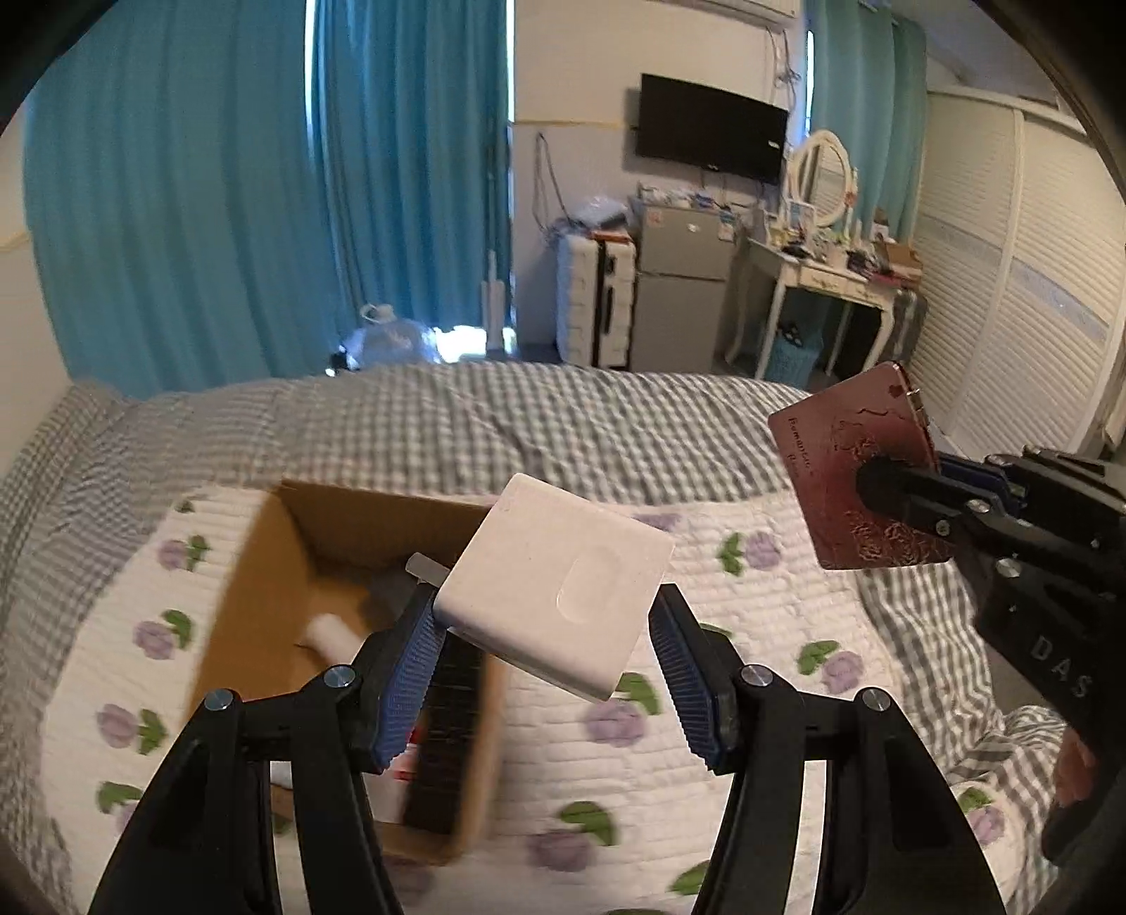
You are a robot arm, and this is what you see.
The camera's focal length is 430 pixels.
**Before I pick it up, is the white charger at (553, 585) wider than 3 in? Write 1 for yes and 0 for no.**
0

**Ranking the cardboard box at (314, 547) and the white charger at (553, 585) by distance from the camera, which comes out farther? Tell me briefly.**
The cardboard box, by depth.

